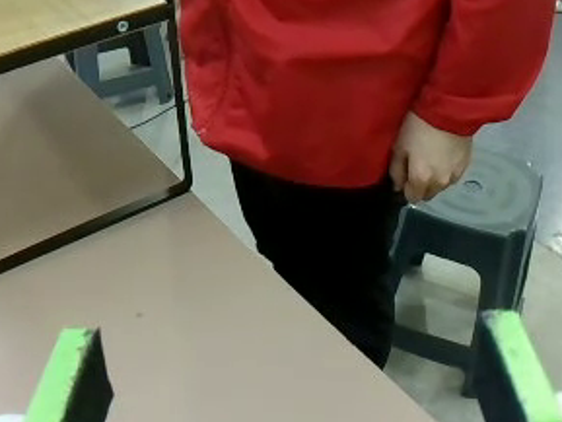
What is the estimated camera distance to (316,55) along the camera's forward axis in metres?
0.567

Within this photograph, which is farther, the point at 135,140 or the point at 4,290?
the point at 135,140

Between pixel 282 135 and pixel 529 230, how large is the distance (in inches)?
32.26

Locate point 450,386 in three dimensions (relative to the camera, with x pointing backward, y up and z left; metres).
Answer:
(-1.416, -0.371, -0.354)

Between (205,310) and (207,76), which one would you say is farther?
(207,76)

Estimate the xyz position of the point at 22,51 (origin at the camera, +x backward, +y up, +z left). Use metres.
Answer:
(-0.409, 0.097, 0.162)

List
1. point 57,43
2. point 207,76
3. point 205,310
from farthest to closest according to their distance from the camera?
point 207,76, point 205,310, point 57,43

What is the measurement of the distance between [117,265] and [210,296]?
0.246ft

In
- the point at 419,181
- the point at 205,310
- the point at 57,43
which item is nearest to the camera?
the point at 57,43

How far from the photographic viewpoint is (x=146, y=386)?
41.4 cm

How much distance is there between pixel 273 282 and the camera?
48.4cm

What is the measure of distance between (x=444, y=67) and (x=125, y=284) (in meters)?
0.301

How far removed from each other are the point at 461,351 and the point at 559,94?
1.375 meters

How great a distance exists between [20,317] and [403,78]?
14.14 inches

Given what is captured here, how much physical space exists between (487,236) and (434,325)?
37.2 centimetres

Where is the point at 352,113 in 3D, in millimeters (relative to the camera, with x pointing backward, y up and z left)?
(-600, 83, -62)

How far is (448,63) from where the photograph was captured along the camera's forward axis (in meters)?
0.544

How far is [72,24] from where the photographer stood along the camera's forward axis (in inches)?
16.97

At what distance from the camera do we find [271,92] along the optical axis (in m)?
0.613

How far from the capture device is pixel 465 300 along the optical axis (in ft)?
5.195

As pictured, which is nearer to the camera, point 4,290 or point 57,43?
point 57,43

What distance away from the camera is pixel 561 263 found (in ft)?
5.685

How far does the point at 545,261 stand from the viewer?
173.9 cm
